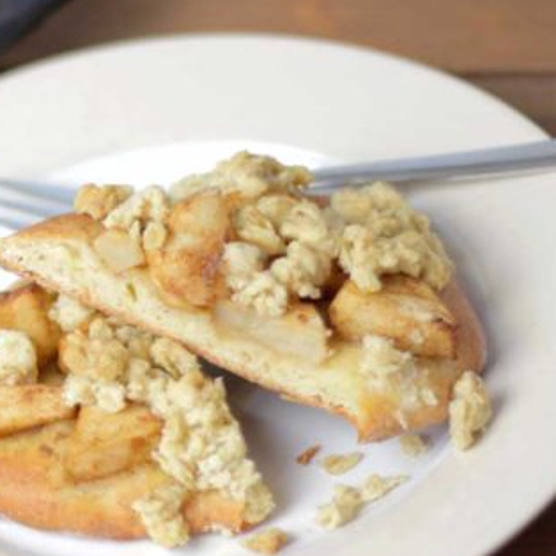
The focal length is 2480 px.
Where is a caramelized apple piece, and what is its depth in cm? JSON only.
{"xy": [397, 316], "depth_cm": 56.0}
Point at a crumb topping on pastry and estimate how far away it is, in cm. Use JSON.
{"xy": [266, 234], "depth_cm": 56.6}
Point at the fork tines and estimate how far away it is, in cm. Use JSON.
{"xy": [23, 200], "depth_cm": 65.4}
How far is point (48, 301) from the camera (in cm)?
59.3
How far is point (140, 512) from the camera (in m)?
0.558
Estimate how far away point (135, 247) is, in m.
0.573
